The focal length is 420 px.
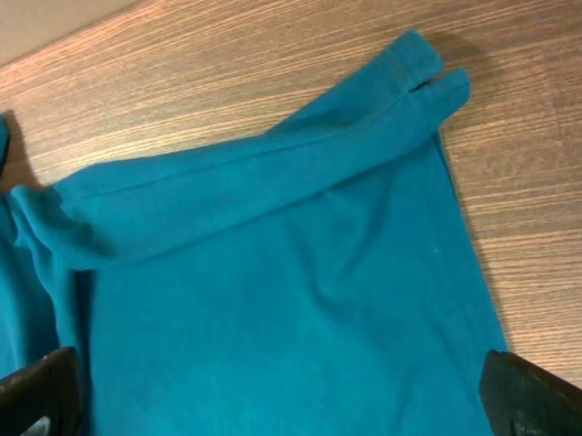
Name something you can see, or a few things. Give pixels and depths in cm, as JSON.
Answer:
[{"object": "long teal sleeve", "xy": [269, 168], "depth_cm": 30.4}]

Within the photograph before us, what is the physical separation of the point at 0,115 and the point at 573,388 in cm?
49.4

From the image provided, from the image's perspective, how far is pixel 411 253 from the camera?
11.05 inches

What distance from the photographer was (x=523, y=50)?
0.848 feet

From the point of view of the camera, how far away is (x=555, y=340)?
0.253m

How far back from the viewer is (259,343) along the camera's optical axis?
317 millimetres

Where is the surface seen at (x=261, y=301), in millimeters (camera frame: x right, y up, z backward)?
(-22, -63, -316)

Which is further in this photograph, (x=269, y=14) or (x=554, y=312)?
(x=269, y=14)

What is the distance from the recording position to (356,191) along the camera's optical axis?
29.1 centimetres

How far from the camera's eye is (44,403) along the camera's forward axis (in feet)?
0.257

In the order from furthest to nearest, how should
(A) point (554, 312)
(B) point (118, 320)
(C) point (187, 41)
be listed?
(B) point (118, 320)
(C) point (187, 41)
(A) point (554, 312)

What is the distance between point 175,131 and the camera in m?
0.342

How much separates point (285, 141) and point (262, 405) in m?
0.200

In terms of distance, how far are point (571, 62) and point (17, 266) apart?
46.9 centimetres

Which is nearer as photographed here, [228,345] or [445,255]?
[445,255]

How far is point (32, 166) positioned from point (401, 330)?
364 millimetres

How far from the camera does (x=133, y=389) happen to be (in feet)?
1.168

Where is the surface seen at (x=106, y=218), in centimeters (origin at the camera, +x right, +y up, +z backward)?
(-15.9, 0.0, -35.8)
